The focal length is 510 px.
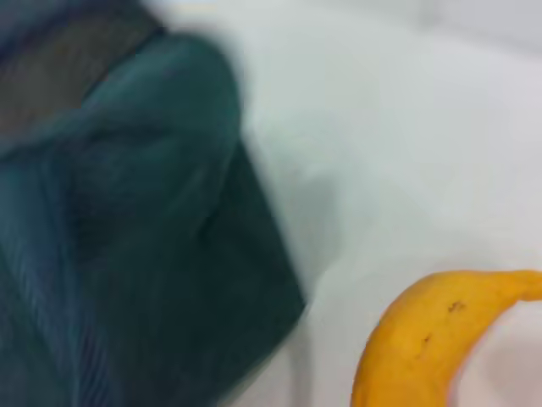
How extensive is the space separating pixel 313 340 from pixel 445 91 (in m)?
0.178

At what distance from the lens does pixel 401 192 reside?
29.1 cm

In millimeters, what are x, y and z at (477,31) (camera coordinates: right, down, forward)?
(131, -113, 337)

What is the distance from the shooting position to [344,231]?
0.285m

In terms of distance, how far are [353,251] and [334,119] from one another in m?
0.100

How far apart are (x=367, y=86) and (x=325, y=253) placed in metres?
0.128

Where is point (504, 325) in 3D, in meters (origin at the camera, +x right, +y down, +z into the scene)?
(0.103, 0.054, 0.234)

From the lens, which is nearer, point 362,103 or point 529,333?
point 529,333

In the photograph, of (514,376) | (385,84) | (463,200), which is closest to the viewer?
(514,376)

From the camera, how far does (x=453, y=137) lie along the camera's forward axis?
0.303 meters

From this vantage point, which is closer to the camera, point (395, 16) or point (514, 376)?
point (514, 376)

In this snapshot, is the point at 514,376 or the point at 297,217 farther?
the point at 297,217

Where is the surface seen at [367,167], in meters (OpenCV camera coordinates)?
(0.054, -0.023, 0.307)

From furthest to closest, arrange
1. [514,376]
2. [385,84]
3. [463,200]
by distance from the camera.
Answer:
[385,84]
[463,200]
[514,376]

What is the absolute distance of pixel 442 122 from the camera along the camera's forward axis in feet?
1.022

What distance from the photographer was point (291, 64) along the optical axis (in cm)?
37.6

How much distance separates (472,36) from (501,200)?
0.413 ft

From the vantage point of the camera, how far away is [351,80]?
351mm

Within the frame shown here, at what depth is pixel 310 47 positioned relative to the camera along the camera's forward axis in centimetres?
38.0

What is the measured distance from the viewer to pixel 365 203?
11.53 inches

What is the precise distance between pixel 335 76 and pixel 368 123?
0.052 meters

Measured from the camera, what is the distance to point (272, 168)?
1.064 feet

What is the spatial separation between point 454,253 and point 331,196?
0.249ft
